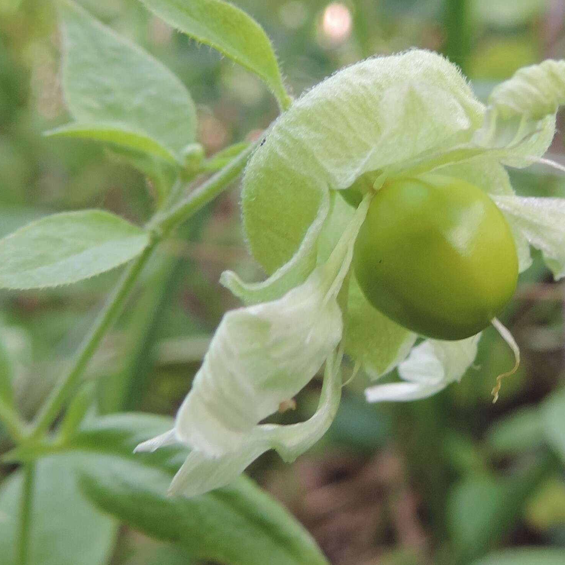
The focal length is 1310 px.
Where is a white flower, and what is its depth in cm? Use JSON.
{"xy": [322, 239], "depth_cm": 6.3}
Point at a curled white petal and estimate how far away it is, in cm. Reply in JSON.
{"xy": [261, 372], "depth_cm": 5.7}
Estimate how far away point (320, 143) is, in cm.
6.2
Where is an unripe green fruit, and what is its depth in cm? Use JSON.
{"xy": [436, 257], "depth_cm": 5.8}
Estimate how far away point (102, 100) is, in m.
0.075
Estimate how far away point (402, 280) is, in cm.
5.9
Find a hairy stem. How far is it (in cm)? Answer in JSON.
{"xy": [128, 284], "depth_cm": 6.7}
